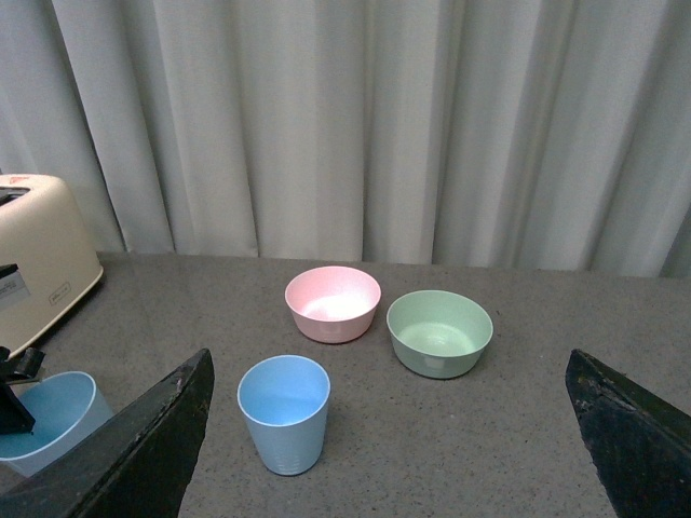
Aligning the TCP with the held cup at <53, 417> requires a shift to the left.
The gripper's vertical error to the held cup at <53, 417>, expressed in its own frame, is 22 centimeters down.
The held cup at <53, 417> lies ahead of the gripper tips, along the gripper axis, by 17 centimeters.
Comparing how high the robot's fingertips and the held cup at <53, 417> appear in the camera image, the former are higher.
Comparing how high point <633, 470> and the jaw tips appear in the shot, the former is lower.
